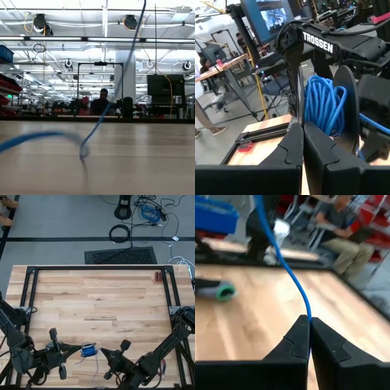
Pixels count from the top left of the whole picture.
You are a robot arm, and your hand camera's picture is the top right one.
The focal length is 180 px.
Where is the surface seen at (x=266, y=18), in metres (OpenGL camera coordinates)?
(-0.154, 0.475, -1.046)

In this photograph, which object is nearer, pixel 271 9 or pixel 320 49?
pixel 320 49

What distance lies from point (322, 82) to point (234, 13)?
105.2 cm

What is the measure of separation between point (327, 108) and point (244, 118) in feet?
10.570

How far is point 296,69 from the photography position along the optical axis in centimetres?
56.7

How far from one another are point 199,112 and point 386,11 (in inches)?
127.16

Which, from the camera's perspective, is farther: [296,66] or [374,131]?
[296,66]

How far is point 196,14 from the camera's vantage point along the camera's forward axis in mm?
4673

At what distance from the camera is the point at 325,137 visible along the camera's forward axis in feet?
0.258

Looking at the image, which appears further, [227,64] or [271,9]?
[227,64]

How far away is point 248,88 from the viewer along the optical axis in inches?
138.92

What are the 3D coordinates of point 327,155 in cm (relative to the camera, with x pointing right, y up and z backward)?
(1.3, -2.1, -6.4)

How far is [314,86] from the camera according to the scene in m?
0.126

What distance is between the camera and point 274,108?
2.545 meters

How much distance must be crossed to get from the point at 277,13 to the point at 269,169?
4.207ft

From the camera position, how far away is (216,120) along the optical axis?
11.811 ft

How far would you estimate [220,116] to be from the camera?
3.745m

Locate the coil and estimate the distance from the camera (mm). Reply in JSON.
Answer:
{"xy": [326, 106], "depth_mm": 121}
